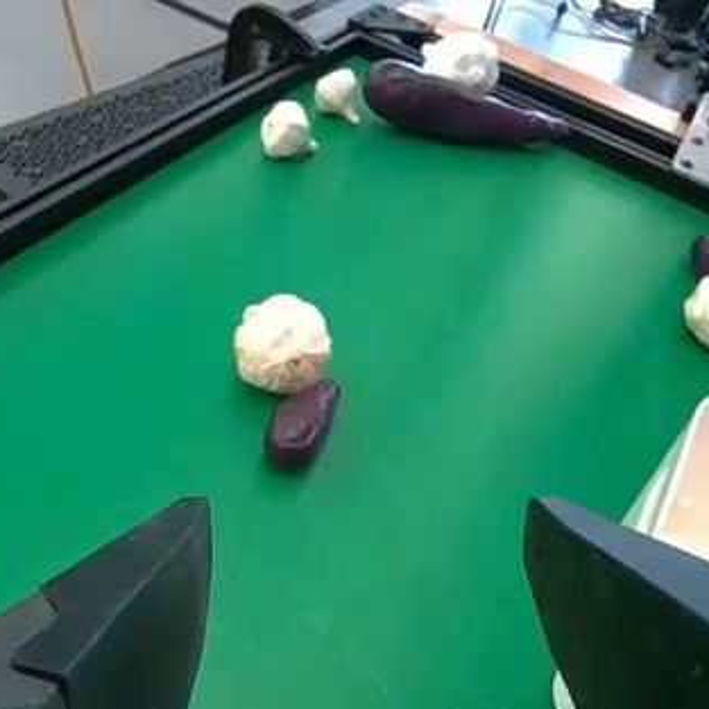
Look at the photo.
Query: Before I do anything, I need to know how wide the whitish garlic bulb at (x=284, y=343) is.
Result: 4.4 centimeters.
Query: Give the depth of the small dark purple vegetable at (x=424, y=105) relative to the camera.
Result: 54.2 centimeters.
